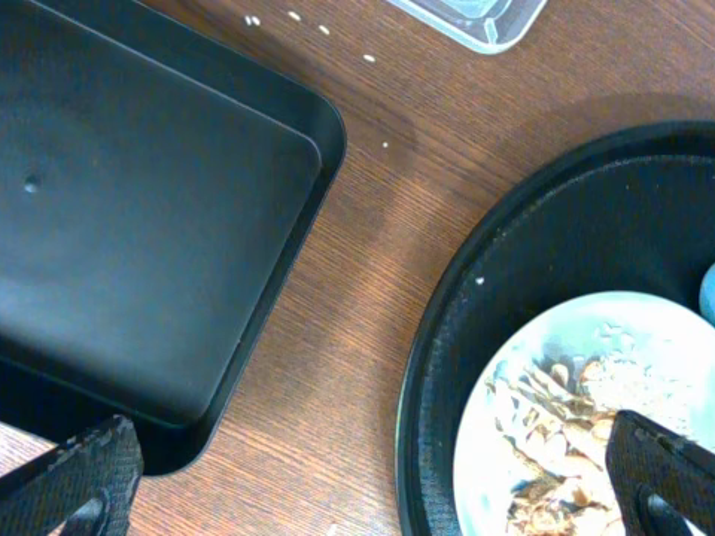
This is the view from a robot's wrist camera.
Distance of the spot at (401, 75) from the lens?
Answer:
271 millimetres
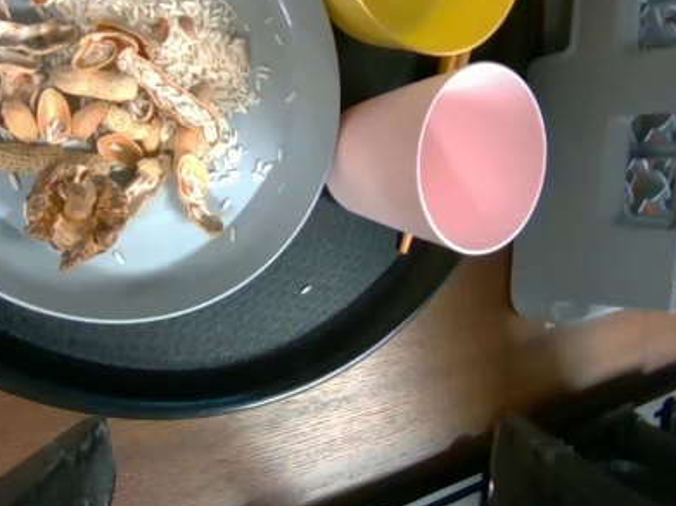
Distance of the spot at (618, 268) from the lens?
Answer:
333 millimetres
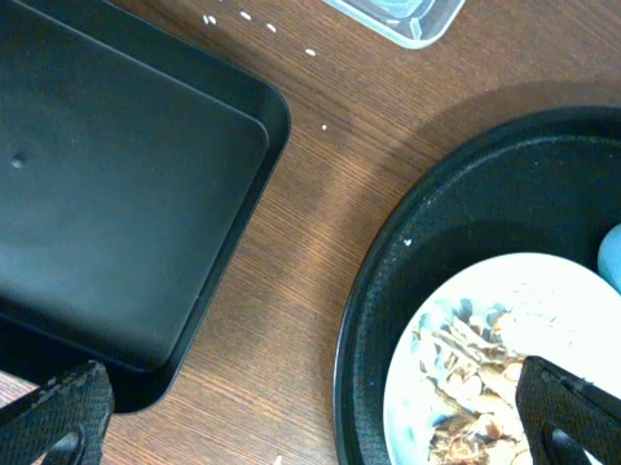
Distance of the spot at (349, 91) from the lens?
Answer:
273 millimetres
